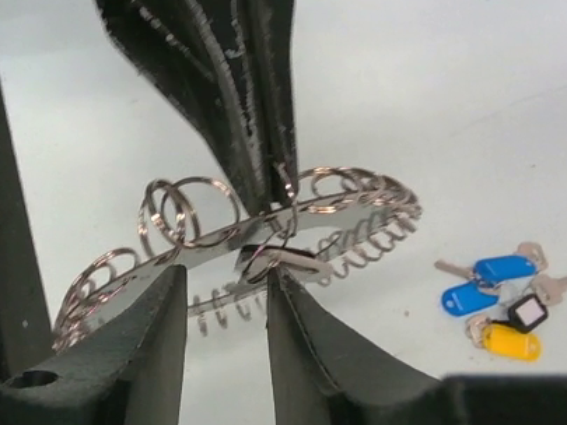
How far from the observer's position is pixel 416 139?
470 millimetres

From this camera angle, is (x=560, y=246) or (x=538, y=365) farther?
(x=560, y=246)

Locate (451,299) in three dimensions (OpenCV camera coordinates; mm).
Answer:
(125, 66, 423)

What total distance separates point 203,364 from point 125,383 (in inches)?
12.20

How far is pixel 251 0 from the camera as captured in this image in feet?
0.426

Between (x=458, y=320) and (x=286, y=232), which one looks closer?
(x=286, y=232)

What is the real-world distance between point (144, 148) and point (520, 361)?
12.77 inches

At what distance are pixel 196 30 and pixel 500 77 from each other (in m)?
0.441

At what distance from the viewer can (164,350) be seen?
0.325ft

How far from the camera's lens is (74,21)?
43.3cm

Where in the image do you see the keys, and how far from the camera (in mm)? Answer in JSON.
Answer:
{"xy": [501, 299], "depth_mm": 436}

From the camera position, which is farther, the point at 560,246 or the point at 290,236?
the point at 560,246

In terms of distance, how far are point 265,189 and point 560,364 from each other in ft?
1.230

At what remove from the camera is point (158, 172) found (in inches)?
16.02

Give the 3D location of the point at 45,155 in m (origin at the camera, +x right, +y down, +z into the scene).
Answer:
(-0.177, -0.042, 0.391)

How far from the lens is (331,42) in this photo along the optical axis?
48.4 centimetres

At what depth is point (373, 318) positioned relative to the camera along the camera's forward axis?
0.408 metres

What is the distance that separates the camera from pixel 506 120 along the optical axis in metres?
0.498
